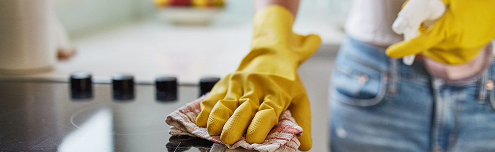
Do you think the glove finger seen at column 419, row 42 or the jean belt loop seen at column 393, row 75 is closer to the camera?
The glove finger
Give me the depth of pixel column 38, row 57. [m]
1.032 m
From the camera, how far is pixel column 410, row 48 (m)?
0.844 m
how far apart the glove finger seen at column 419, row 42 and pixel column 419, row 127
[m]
0.267 m
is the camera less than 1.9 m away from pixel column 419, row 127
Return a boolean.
True
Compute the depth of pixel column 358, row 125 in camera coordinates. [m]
1.107 m
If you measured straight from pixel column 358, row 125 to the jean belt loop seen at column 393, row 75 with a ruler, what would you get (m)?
0.112 m
